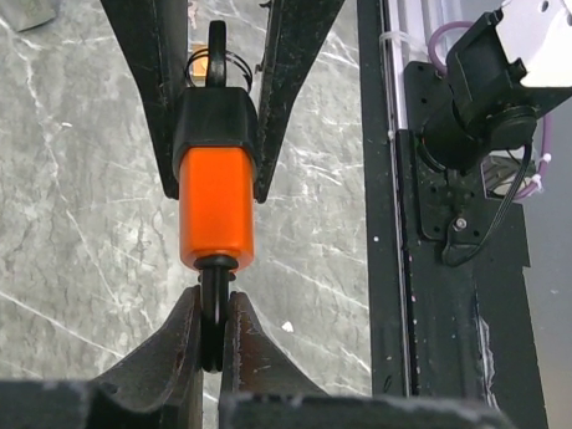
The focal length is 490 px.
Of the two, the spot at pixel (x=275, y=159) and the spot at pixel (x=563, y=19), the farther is the spot at pixel (x=563, y=19).
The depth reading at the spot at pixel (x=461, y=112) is 40.6 cm.
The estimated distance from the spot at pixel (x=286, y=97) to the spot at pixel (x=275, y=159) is 2.2 cm.
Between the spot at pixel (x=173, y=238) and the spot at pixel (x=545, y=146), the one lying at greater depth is the spot at pixel (x=545, y=146).
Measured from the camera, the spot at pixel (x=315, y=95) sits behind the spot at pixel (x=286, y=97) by 36.5 cm.
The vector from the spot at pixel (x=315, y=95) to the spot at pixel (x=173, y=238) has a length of 20.8 cm.
